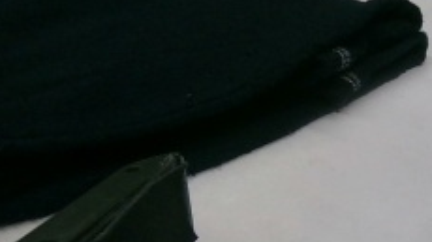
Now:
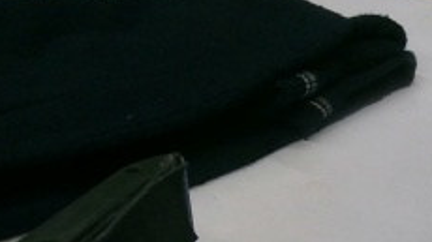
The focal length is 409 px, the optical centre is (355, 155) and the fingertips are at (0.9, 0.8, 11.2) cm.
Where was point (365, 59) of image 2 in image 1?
[387, 38]
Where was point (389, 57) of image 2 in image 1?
[407, 37]
